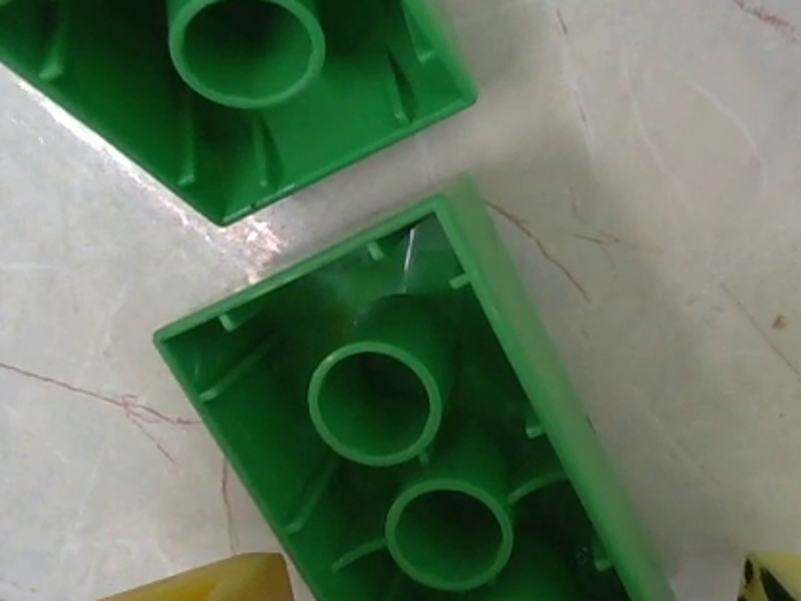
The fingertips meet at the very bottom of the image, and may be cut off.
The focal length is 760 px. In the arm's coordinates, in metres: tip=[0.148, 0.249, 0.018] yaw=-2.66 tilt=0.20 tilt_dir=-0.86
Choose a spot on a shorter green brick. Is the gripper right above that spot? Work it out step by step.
Shorter green brick: pixel (202, 16)
Spot straight below the gripper: (513, 594)
Offset right in the picture ≈ -0.027 m
Offset up in the picture ≈ 0.066 m
Picture right, in the arm's axes = (cos(yaw), sin(yaw)) = (cos(-2.66), sin(-2.66)) = (-0.886, -0.463)
Picture up, in the arm's axes = (-sin(yaw), cos(yaw)) = (0.463, -0.886)
Move = offset right · picture right + offset up · picture up = -0.027 · (-0.886, -0.463) + 0.066 · (0.463, -0.886) = (0.054, -0.046) m
New position = tip + move = (0.148, 0.249) + (0.054, -0.046) = (0.202, 0.203) m
Distance to move = √(0.054² + (-0.046)²) = 0.071 m
Lined up (within 0.02 m)? 0.071 ≥ 0.02, so no
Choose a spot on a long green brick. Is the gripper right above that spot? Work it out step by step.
Long green brick: pixel (444, 518)
Spot straight below the gripper: (513, 594)
Offset right in the picture ≈ -0.007 m
Offset up in the picture ≈ 0.012 m
Picture right, in the arm's axes = (cos(yaw), sin(yaw)) = (cos(-2.66), sin(-2.66)) = (-0.886, -0.463)
Picture up, in the arm's axes = (-sin(yaw), cos(yaw)) = (0.463, -0.886)
Move = offset right · picture right + offset up · picture up = -0.007 · (-0.886, -0.463) + 0.012 · (0.463, -0.886) = (0.012, -0.007) m
New position = tip + move = (0.148, 0.249) + (0.012, -0.007) = (0.160, 0.242) m
Distance to move = √(0.012² + (-0.007)²) = 0.014 m
Lined up (within 0.02 m)? 0.014 < 0.02, so yes
